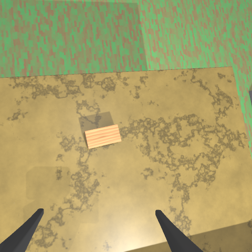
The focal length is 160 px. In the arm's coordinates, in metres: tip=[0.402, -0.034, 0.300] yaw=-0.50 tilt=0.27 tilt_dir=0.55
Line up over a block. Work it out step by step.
Block: at (102, 136)
Going straight down, the gripper lands at: (85, 165)
Offset right in the image ~ 0.038 m
Offset up in the image ~ 0.076 m
Image right, in the arm's axes = (cos(yaw), sin(yaw)) = (cos(-0.50), sin(-0.50)) = (0.878, -0.479)
Image up, in the arm's axes = (-sin(yaw), cos(yaw)) = (0.479, 0.878)
Move = offset right * image right + offset up * image up = 0.038 * (0.878, -0.479) + 0.076 * (0.479, 0.878) = (0.070, 0.049) m
Target = tip + move = (0.402, -0.034) + (0.070, 0.049) = (0.472, 0.015) m
Length of the move = sqrt(0.070**2 + 0.049**2) = 0.085 m
Lined up to begin with (within 0.02 m)? 0.085 >= 0.02, so no
